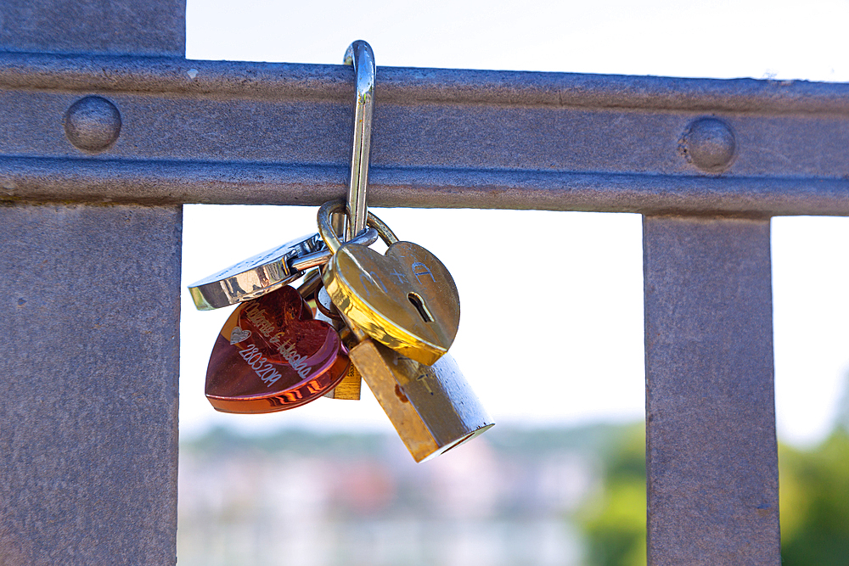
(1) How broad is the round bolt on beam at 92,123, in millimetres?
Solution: ~20 mm
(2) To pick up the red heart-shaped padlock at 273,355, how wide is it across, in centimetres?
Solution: ~5.0 cm
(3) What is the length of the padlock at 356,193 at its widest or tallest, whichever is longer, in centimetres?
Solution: ~12.6 cm
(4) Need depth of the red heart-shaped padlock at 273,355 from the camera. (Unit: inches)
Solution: ~13.7 in
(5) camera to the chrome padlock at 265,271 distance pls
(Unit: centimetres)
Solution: ~34.2 cm
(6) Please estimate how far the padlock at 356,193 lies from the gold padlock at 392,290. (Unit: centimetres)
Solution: ~4.3 cm
